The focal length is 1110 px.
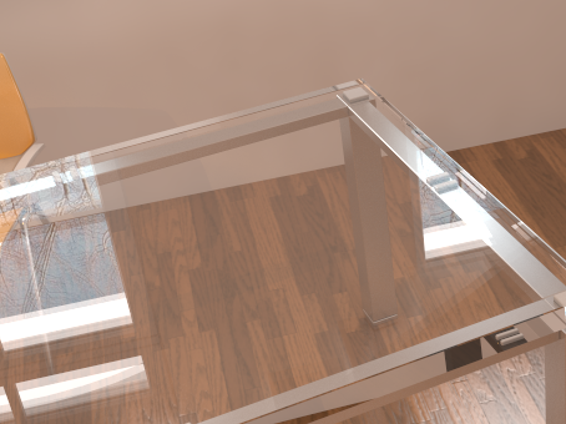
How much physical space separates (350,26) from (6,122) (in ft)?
3.91

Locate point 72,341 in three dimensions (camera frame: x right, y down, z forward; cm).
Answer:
(-37, 23, 202)

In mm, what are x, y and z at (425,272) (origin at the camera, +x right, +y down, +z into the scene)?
(266, 113, 2050)

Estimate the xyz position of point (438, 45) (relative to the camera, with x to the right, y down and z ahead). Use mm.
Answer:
(533, -572, 3768)

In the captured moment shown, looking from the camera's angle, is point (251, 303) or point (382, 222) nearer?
point (251, 303)

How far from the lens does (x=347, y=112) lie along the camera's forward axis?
2.66 m

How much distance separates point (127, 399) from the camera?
73.3 inches

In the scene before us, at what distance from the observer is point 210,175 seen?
2488 mm

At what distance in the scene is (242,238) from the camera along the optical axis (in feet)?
7.35

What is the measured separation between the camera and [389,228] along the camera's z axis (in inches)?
86.5

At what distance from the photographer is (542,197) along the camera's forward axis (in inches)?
143

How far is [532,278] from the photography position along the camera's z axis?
6.51 feet

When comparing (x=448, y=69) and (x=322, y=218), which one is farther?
(x=448, y=69)

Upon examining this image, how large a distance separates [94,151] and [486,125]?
1.76 m

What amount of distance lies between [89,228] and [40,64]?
1.37m

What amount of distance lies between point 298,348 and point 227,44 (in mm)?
1914

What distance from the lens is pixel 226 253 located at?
2201mm

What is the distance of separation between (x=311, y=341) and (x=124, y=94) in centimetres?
194

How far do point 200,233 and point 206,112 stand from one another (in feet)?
5.00

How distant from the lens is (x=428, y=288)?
2005mm

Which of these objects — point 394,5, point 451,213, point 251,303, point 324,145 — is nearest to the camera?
point 251,303

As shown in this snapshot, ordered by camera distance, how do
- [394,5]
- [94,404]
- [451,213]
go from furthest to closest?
[394,5] → [451,213] → [94,404]

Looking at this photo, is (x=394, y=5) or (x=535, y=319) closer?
(x=535, y=319)
